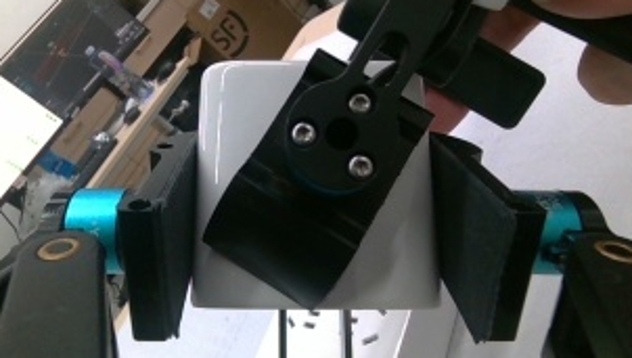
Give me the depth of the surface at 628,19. 9.8 cm
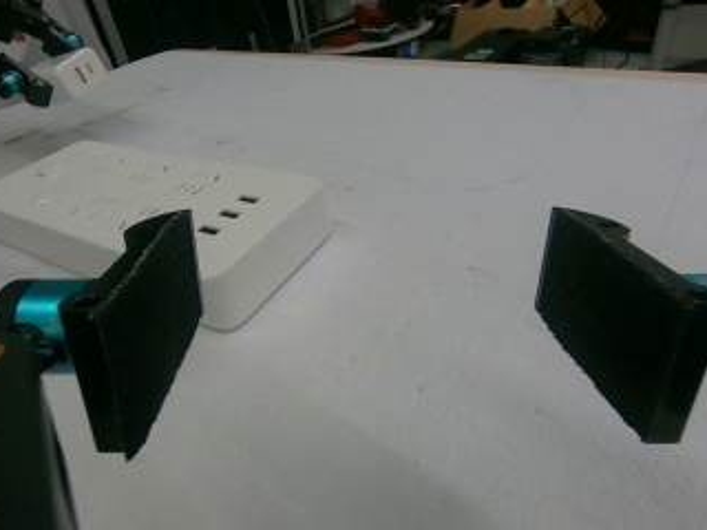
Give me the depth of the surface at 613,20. 236.2 cm
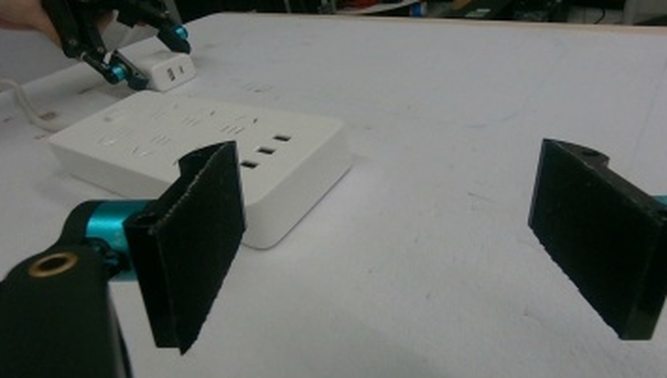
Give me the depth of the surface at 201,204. 9.2 cm
